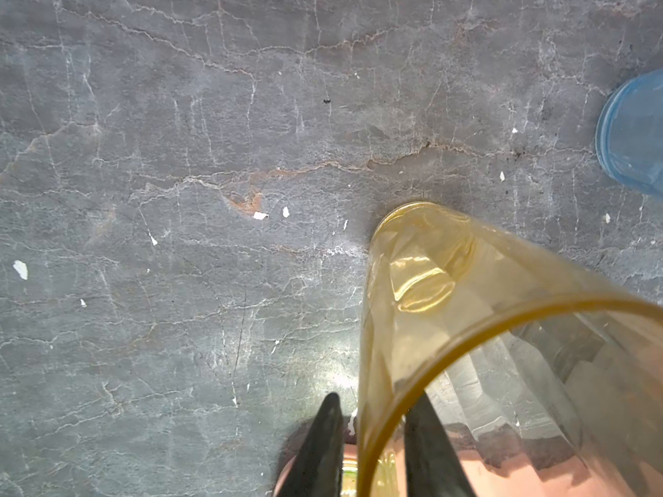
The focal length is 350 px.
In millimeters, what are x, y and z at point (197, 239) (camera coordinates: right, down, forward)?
(-72, -6, 204)

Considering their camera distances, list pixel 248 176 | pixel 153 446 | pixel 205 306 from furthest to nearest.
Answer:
pixel 153 446 → pixel 205 306 → pixel 248 176

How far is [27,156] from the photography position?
19.5cm

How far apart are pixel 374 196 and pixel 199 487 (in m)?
0.212

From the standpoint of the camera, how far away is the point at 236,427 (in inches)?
9.49

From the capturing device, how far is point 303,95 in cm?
17.9

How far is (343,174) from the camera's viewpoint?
0.623ft

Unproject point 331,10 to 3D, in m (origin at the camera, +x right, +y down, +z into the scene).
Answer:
(0.001, -0.111, 0.166)

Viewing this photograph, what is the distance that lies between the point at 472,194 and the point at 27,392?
280mm

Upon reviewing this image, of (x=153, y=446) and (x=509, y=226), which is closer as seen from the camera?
(x=509, y=226)

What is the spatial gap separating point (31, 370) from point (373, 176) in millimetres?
223

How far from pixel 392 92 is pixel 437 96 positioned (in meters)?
0.024

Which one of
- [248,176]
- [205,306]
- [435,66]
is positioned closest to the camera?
[435,66]

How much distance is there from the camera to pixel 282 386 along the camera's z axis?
0.759 ft

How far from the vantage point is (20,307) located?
0.724 ft

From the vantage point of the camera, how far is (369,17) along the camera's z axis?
0.166m

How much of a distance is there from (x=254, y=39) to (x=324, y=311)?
14.3cm

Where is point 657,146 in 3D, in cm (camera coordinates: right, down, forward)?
(14.7, -4.3, 13.7)

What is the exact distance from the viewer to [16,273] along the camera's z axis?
214 millimetres

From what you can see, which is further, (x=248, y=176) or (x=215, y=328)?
(x=215, y=328)

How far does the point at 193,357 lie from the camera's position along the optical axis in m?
0.227

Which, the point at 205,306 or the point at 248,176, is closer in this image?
the point at 248,176

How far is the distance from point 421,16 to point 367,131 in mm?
60
